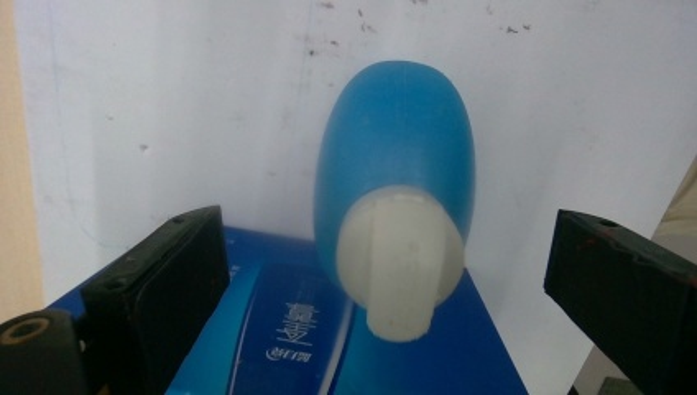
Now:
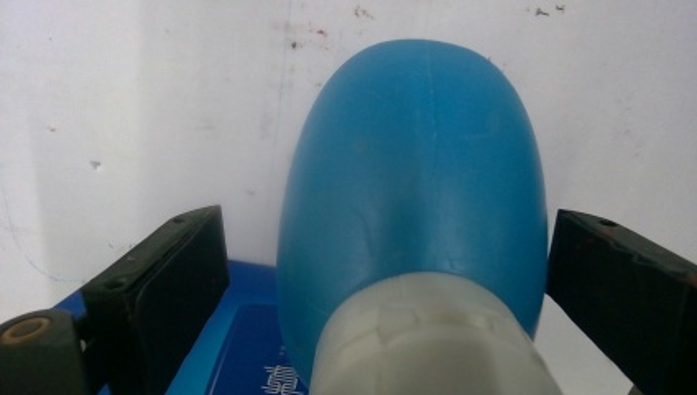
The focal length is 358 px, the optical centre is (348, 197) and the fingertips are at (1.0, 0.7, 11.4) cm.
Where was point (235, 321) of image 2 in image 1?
[261, 275]
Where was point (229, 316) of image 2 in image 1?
[255, 270]
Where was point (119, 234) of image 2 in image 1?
[159, 207]
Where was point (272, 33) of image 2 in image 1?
[294, 43]
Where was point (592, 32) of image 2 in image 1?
[553, 46]
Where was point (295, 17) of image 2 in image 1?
[313, 30]
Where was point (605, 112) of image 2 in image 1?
[565, 112]
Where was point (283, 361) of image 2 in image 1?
[301, 299]
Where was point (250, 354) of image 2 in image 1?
[274, 298]
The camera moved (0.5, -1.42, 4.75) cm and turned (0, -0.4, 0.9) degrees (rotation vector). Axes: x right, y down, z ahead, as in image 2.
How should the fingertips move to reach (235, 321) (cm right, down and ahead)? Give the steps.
Match in image 1: (261, 275)
Lens distortion: small
With the camera's turn undone = (261, 275) rotated by (0, 0.4, -0.9) degrees = (265, 276)
Parallax in y = 276 − 321 = -45 px
Pixels from centre = 276 − 197 = 79 px
Depth = (focal length × move down − pixels from centre × move ahead) ÷ parallax = (358 × (-1.42) − 79 × 4.75) ÷ (-45) = (-508.36 − 375.25) ÷ (-45) = -883.61 ÷ (-45) = 19.6 cm
Right of the camera = (x − centre x) × depth ÷ focal length = (235 − 348) × 19.6 ÷ 358 = -6.2 cm
Down from the camera = (y − centre y) × depth ÷ focal length = (321 − 197) × 19.6 ÷ 358 = 6.8 cm
Offset = (right, down, depth) − fingertips = (-6.2, 6.8, 19.6) − (1.0, 0.7, 11.4) = (-7.2, 6.1, 8.2) cm
Between the fingers? no
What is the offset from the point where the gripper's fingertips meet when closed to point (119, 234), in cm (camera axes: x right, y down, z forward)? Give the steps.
Match in image 1: (159, 207)
Lens distortion: small
With the camera's turn undone = (159, 207) rotated by (0, 0.4, -0.9) degrees = (162, 210)
Parallax in x = 162 − 119 = 43 px
Pixels from centre = 162 − 348 = -186 px
Depth = (focal length × move right − pixels from centre × move ahead) ÷ parallax = (358 × 0.5 − (-186) × 4.75) ÷ 43 = (179 − (-883.5)) ÷ 43 = 1062.5 ÷ 43 = 24.7 cm
Right of the camera ≈ -16.0 cm
Down from the camera ≈ 2.5 cm
Offset = (right, down, depth) − fingertips = (-16.0, 2.5, 24.7) − (1.0, 0.7, 11.4) = (-17.0, 1.8, 13.3) cm
Between the fingers? no
